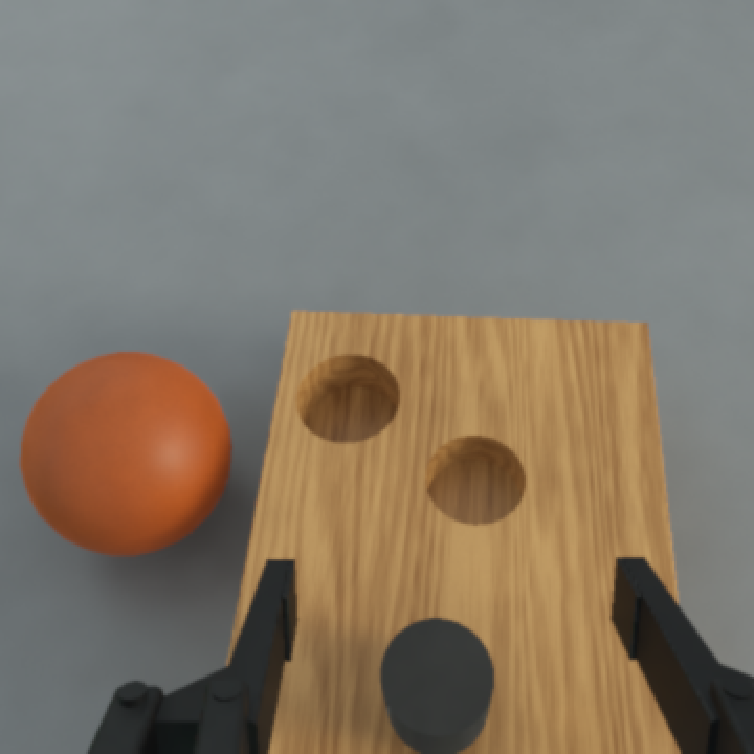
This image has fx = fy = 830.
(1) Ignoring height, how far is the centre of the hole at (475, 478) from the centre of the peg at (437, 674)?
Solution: 65 mm.
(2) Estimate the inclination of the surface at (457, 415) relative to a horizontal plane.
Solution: 0°.
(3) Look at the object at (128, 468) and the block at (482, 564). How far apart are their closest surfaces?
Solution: 15 mm.
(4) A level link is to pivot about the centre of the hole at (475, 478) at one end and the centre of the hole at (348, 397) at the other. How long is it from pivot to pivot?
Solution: 49 mm.
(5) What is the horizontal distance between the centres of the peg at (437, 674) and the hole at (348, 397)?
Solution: 97 mm.
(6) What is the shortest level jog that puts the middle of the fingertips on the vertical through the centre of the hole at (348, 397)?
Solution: 86 mm.
